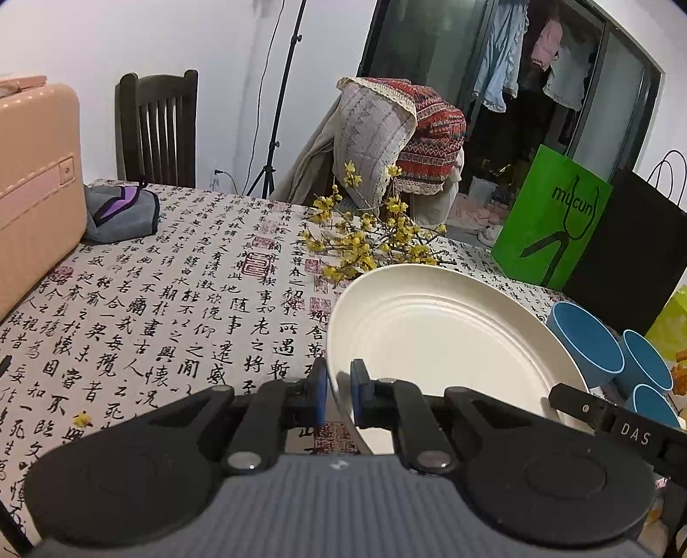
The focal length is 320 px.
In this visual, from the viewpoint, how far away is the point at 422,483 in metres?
0.051

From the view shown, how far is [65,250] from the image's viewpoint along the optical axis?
0.319 meters

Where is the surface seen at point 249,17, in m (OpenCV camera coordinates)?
(-0.453, -1.279, 1.144)

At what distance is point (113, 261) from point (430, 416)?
1.462 feet

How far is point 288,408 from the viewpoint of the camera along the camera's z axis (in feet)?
0.298

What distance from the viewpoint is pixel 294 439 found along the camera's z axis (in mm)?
246

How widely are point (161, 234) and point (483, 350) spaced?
458mm

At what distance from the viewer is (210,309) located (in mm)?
344

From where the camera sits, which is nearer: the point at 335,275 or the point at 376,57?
the point at 335,275

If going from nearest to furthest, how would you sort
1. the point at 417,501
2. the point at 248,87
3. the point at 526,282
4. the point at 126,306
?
the point at 417,501 → the point at 126,306 → the point at 526,282 → the point at 248,87

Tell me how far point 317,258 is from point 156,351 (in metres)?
0.276

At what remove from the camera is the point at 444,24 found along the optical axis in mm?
1453

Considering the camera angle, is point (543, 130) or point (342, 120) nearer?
point (342, 120)

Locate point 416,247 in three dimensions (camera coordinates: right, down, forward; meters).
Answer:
(0.113, -0.049, 0.494)

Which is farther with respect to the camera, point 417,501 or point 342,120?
point 342,120

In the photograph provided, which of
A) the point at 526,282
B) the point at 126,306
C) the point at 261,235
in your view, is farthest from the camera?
the point at 526,282

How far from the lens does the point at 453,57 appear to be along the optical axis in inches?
62.22

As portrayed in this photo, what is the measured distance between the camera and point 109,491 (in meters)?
0.038

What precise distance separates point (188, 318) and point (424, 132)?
94.4cm

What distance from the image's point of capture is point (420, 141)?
0.992 metres

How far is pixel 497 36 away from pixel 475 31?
693mm

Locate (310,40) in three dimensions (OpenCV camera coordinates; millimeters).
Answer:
(-161, -1203, 1309)

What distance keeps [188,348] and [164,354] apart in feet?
0.087
